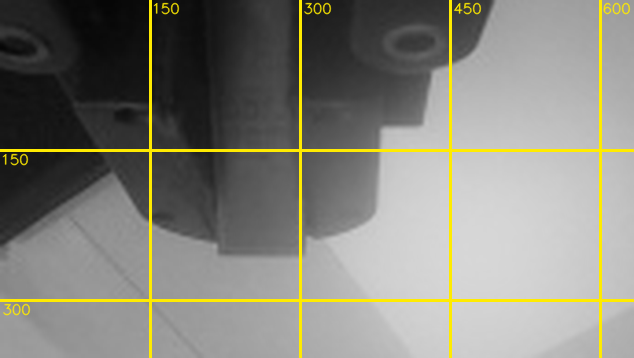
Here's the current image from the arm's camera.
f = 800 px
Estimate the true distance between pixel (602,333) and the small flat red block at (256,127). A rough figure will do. 16 cm
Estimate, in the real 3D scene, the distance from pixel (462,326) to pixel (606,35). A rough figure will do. 9 cm
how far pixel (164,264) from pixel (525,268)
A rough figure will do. 9 cm
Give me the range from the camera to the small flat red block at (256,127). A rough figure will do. 10 cm
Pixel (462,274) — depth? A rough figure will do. 21 cm
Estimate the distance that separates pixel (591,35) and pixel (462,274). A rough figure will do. 7 cm
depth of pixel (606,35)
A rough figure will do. 18 cm
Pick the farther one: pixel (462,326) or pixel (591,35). Pixel (462,326)
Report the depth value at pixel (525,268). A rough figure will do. 21 cm
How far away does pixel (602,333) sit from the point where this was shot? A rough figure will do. 22 cm
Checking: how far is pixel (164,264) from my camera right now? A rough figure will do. 21 cm
